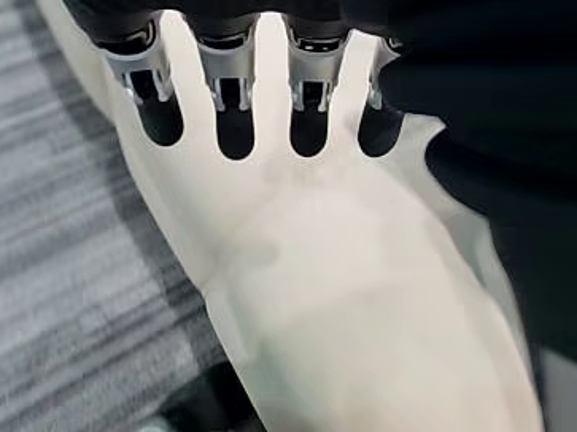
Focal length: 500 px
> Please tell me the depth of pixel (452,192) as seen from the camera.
Approximately 72 mm.
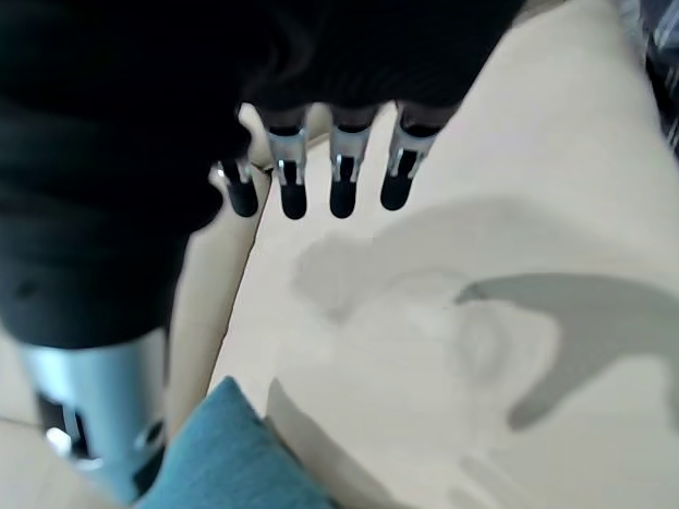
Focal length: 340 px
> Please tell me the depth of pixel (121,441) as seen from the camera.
Approximately 63 mm.
